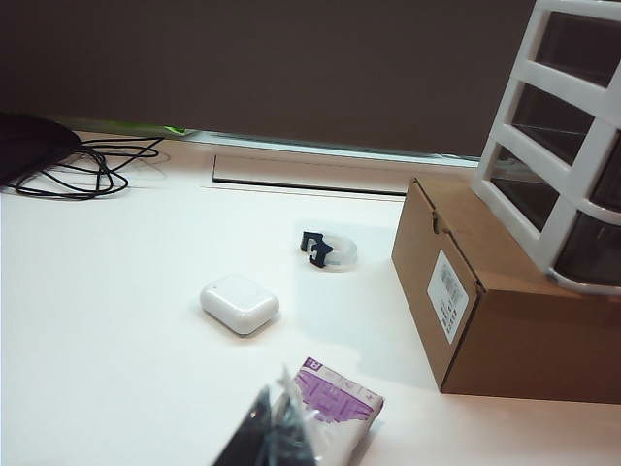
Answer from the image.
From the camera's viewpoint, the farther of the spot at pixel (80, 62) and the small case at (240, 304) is the spot at pixel (80, 62).
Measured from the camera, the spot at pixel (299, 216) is 50.2 centimeters away.
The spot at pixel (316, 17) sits 59.6 centimeters from the camera.
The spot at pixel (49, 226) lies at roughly 40.9 centimeters from the camera.
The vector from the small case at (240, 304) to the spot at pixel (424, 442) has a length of 15.3 centimeters.
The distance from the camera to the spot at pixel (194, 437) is 24.9 centimeters.
